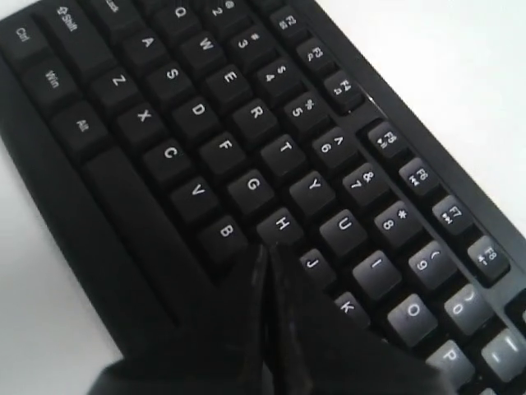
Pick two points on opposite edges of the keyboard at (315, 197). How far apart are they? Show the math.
Real span ≈ 17.8 cm
Edge pixels: (34, 197), (487, 197)
Span in the image = 487 - 34 = 453 px
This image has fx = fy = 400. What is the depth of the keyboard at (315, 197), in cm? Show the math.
Depth = focal length · real span / span in the image = 400 · 17.8 / 453 = 15.7 cm
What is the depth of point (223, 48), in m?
0.173
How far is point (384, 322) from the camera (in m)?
0.144
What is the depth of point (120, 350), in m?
0.153
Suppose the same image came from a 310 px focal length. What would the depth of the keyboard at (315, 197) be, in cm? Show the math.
Depth = focal length · real span / span in the image = 310 · 17.8 / 453 = 12.2 cm
